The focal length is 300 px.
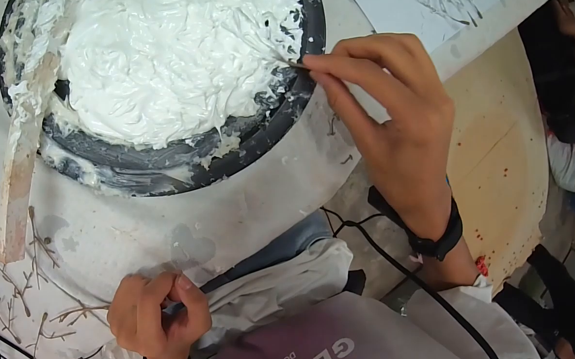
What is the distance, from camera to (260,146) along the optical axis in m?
0.231

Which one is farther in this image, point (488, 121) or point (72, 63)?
point (488, 121)

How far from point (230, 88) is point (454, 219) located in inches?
8.56

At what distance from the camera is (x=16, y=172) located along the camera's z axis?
14.5 centimetres

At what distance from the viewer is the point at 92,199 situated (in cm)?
22.7

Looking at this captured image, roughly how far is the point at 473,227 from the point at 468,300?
585 mm

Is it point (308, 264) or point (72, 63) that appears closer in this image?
point (72, 63)

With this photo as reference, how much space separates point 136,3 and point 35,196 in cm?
20.2

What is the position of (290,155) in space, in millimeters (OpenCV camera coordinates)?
(3, -22, 281)

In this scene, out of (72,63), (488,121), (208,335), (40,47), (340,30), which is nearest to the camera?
(40,47)

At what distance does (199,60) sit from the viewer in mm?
204

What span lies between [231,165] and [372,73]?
124 mm

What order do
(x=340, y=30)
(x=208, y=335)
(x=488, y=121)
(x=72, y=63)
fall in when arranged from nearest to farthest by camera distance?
(x=72, y=63), (x=340, y=30), (x=208, y=335), (x=488, y=121)

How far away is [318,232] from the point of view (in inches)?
17.28

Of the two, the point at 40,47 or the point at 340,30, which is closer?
the point at 40,47

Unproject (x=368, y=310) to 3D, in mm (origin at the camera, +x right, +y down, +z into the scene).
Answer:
(100, 148, 317)

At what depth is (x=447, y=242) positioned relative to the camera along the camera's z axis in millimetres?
236

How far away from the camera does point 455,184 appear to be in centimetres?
66.2

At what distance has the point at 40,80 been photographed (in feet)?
0.491

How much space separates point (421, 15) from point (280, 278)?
393 millimetres

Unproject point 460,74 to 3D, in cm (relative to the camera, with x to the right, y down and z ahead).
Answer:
(43.3, -26.1, 61.2)

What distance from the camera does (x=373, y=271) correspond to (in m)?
1.305

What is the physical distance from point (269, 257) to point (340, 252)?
12.6 cm
